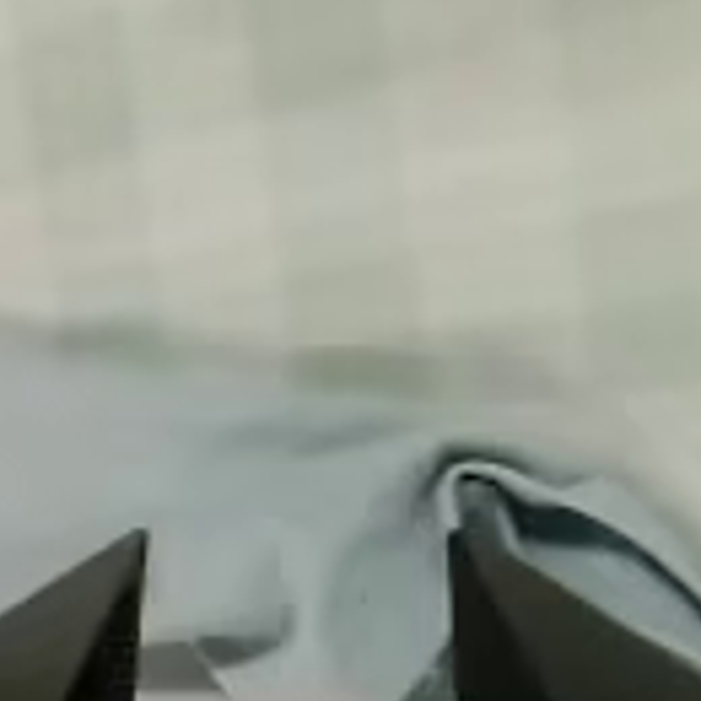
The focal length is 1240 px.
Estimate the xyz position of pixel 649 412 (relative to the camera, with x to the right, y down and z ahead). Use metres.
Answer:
(0.063, 0.013, 0.266)

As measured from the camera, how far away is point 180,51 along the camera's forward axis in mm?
311

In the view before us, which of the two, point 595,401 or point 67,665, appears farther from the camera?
point 595,401

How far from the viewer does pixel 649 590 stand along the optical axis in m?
0.273

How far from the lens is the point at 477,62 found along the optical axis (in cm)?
27.1

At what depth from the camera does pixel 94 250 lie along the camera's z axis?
0.340 meters

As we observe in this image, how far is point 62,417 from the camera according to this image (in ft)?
1.163

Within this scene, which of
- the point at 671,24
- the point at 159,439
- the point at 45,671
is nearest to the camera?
the point at 45,671

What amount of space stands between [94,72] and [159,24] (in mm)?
26

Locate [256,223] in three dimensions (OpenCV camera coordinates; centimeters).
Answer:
(-2.4, -3.2, 31.0)

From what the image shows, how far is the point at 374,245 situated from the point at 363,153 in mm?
22

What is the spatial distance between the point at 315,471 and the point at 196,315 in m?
0.053

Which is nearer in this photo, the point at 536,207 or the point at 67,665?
the point at 67,665

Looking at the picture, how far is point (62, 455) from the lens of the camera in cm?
35.6

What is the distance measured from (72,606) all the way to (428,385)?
146mm

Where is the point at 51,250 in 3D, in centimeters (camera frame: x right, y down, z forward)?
(-8.5, -2.8, 34.8)

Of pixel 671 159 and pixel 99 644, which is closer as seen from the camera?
pixel 99 644

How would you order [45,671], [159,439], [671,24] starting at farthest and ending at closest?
[159,439] → [671,24] → [45,671]

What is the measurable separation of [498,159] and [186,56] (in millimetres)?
89

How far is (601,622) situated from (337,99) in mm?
165

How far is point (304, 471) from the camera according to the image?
0.314m

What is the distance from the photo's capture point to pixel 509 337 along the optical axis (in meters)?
0.281

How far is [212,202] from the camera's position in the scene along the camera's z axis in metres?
0.316
